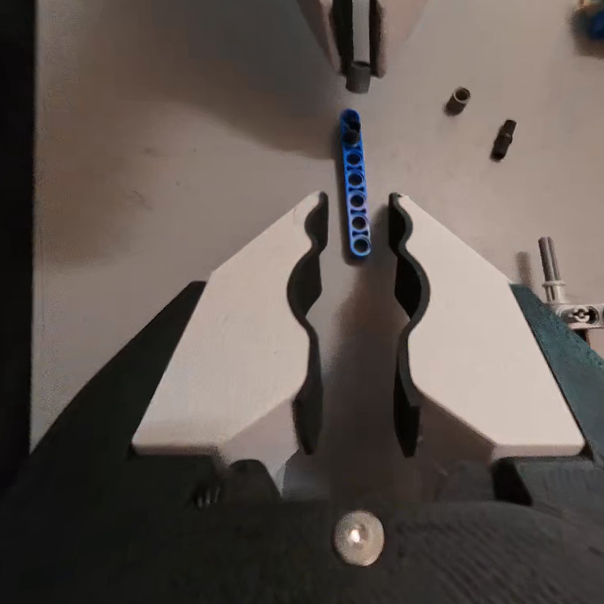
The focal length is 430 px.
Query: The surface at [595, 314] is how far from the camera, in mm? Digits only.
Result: 130
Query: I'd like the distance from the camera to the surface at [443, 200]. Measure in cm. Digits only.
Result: 15.2
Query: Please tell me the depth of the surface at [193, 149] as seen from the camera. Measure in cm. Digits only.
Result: 15.7
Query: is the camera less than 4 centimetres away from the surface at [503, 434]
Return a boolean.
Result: False
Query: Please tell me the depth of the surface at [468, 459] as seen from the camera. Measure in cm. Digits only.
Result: 6.8
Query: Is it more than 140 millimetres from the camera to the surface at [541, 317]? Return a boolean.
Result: False
